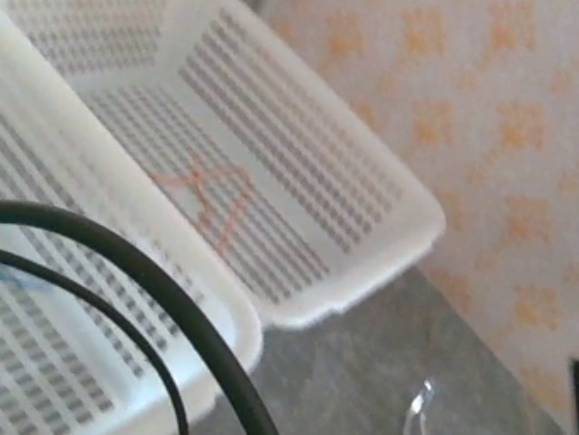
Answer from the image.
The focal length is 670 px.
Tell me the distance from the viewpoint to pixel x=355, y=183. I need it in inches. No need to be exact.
24
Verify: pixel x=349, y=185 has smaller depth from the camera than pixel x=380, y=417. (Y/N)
N
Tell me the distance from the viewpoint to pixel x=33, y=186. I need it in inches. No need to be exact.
17
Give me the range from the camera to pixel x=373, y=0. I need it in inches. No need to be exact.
29
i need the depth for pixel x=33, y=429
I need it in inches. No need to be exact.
14
